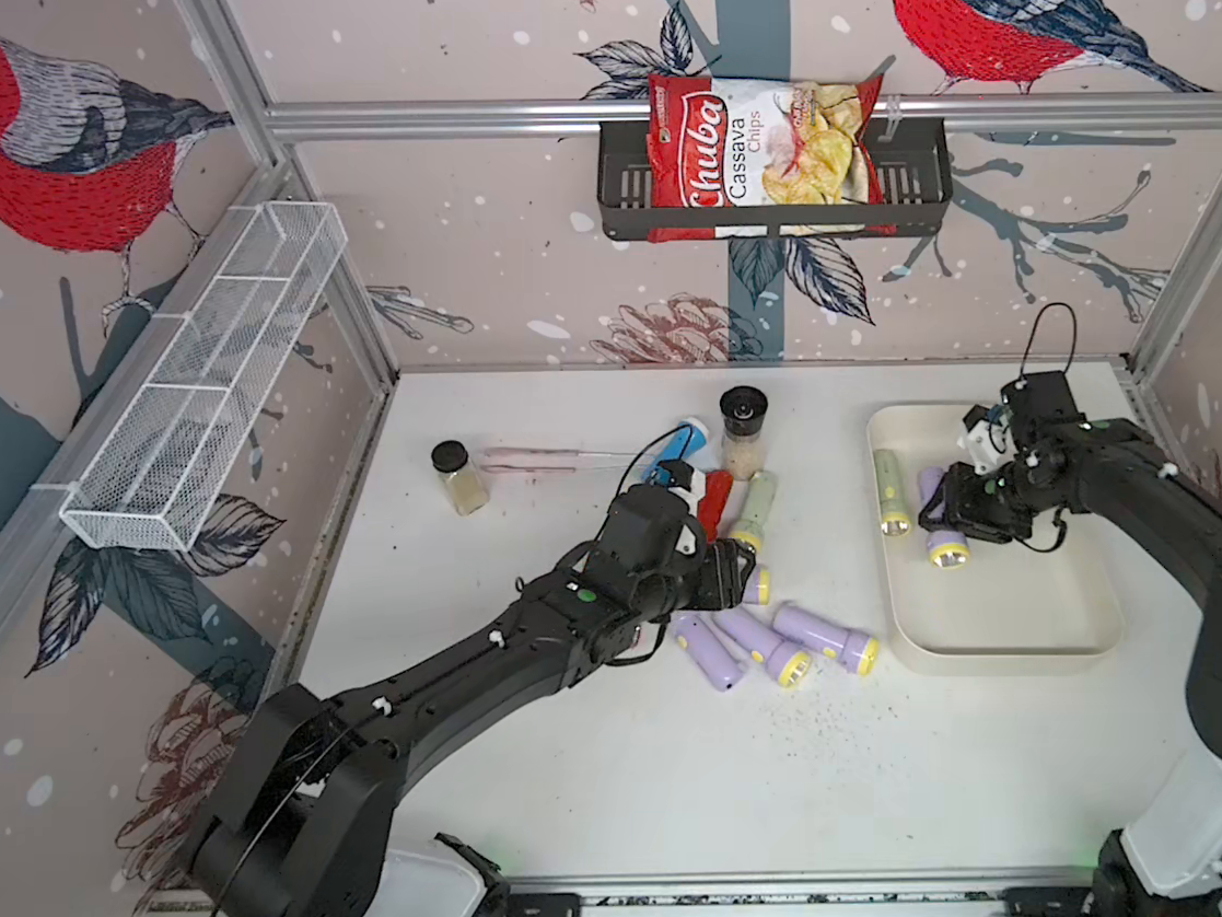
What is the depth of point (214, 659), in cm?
87.9
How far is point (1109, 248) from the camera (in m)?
1.124
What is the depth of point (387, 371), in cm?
125.6
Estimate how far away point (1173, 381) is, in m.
1.236
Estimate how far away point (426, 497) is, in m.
1.083
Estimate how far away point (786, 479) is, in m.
1.085
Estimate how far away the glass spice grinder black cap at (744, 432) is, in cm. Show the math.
Endpoints: (744, 386), (744, 479)
Actual span ≈ 13.0 cm
Span in the image = 479 − 386 = 93 px
Focal length ≈ 800 px
Distance = focal length × actual span ÷ span in the image = 800 × 13.0 ÷ 93 = 111.8 cm
